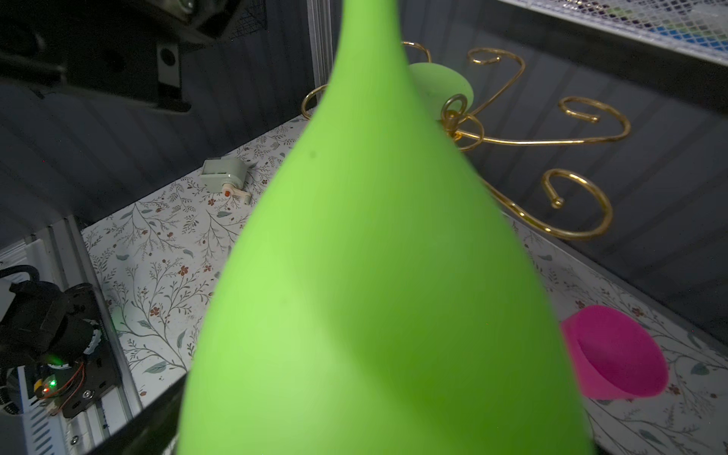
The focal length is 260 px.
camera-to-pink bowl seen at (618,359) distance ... 29 cm
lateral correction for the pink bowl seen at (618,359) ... Right
